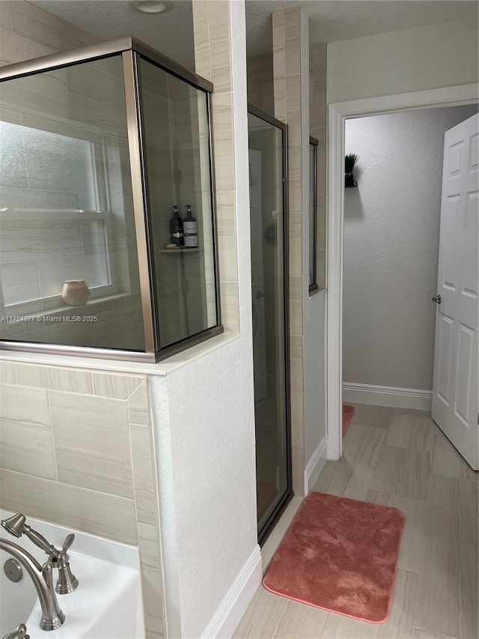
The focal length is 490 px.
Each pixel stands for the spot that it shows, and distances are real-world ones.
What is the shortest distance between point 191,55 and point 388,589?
9.63 ft

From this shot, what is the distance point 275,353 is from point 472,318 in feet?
4.24

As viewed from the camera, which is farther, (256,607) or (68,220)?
(256,607)

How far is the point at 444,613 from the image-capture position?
1920mm

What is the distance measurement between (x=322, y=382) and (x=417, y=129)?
6.62 ft

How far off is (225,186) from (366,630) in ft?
5.68

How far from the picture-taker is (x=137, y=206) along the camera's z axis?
138cm

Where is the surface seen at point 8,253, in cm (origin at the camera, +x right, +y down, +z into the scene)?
(-82, -23, 174)

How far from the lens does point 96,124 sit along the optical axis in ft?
4.95

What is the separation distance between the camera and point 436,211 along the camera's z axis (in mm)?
3652

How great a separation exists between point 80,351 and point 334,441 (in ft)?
6.95

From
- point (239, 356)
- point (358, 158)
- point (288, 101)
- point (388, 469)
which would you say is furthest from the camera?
point (358, 158)

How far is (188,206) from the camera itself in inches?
63.5

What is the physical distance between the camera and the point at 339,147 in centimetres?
289

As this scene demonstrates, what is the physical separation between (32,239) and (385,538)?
2.06 metres

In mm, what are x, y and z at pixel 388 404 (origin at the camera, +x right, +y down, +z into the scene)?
(1221, 695, 4027)

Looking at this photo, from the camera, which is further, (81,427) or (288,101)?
(288,101)

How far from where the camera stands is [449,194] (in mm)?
3252

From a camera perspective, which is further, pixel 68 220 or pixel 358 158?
pixel 358 158

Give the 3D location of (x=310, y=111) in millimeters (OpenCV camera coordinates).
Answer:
(417, -1221, 2887)

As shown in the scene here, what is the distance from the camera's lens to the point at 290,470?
2.69 meters

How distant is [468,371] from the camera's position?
9.79 feet

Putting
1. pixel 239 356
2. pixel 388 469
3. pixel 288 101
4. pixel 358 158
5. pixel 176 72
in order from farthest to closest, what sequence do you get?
pixel 358 158 > pixel 388 469 > pixel 288 101 > pixel 239 356 > pixel 176 72
